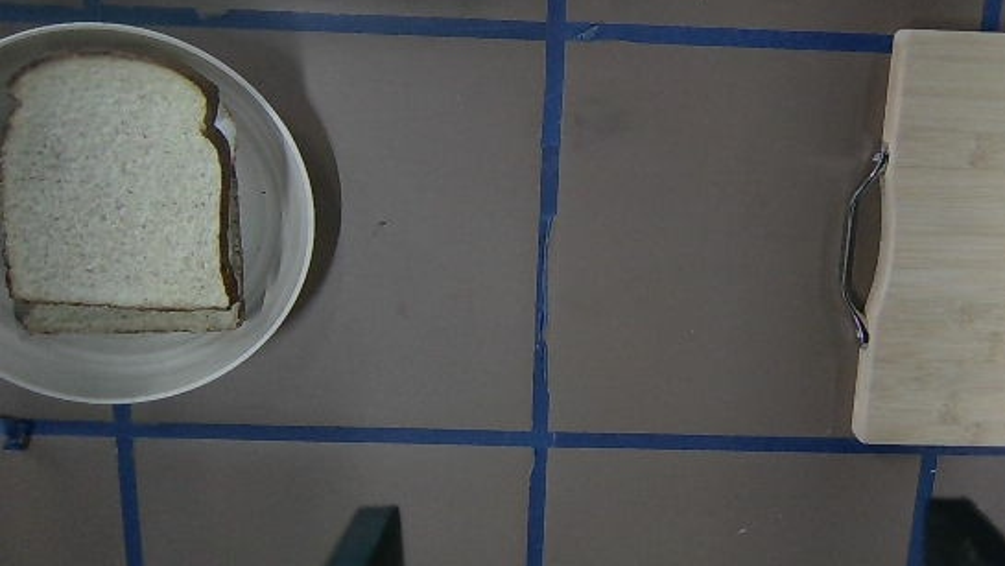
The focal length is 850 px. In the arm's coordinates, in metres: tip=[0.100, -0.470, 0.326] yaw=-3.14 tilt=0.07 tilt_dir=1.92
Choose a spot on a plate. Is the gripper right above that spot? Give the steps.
Plate: pixel (70, 367)
Spot straight below the gripper: (603, 225)
Offset right in the image ≈ -0.304 m
Offset up in the image ≈ -0.076 m
Image right, in the arm's axes = (cos(yaw), sin(yaw)) = (cos(-3.14), sin(-3.14)) = (-1.000, -0.002)
Image up, in the arm's axes = (-sin(yaw), cos(yaw)) = (0.002, -1.000)
Move = offset right × image right + offset up × image up = -0.304 × (-1.000, -0.002) + (-0.076) × (0.002, -1.000) = (0.304, 0.077) m
Goal = tip + move = (0.100, -0.470) + (0.304, 0.077) = (0.404, -0.393) m
Length of the move = √(0.304² + 0.077²) = 0.314 m
Lined up (within 0.02 m)? 0.314 ≥ 0.02, so no
